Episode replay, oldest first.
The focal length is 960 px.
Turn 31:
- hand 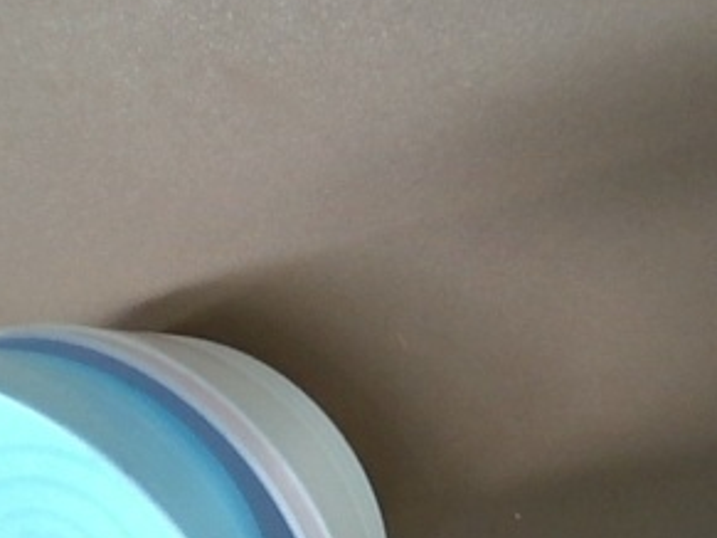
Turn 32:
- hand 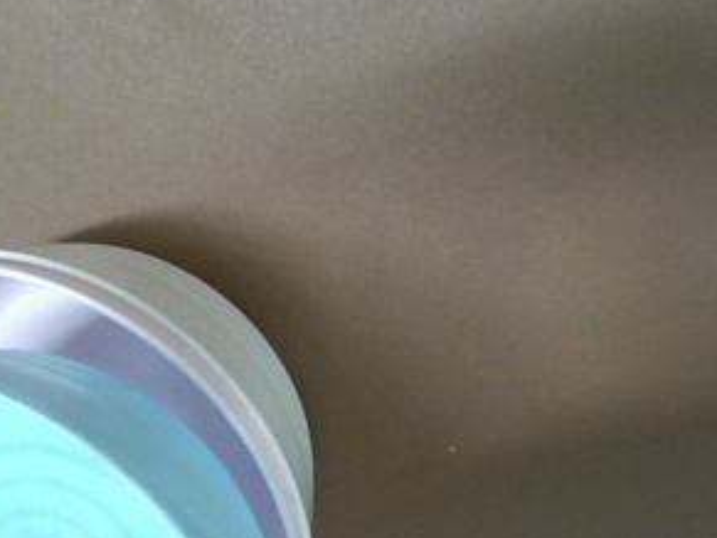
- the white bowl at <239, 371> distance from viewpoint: 19 cm
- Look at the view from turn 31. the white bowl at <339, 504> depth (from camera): 18 cm
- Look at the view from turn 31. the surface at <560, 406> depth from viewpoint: 20 cm
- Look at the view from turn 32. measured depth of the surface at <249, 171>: 20 cm
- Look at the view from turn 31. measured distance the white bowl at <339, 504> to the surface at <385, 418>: 4 cm
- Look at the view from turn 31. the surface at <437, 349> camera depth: 20 cm
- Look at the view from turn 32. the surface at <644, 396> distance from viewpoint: 20 cm
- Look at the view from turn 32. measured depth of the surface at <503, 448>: 21 cm
